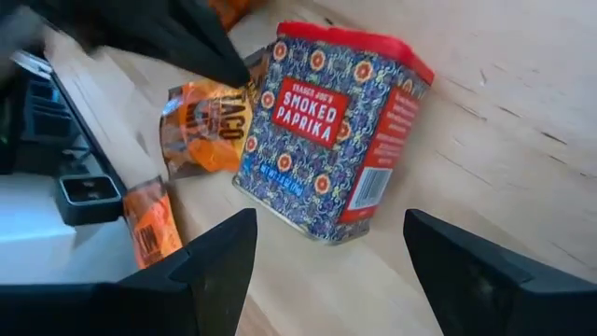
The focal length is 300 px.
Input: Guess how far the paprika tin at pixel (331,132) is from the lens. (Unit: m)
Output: 0.121
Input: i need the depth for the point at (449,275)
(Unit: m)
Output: 0.079
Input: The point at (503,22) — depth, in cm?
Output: 12.3
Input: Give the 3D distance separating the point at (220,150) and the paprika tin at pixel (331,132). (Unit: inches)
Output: 4.6
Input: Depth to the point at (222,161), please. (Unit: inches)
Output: 8.4
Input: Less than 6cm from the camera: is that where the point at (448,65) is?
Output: No
